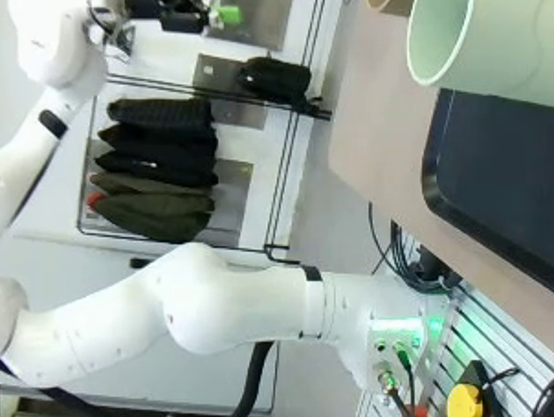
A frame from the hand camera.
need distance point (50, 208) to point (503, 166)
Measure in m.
About 4.224m apart.
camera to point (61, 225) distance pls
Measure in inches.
I'd say 174.2in.
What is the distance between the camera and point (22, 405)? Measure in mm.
It's about 5176mm away.
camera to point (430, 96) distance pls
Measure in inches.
Depth: 30.1in.
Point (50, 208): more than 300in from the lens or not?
No
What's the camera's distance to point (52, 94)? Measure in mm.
Looks like 917mm.
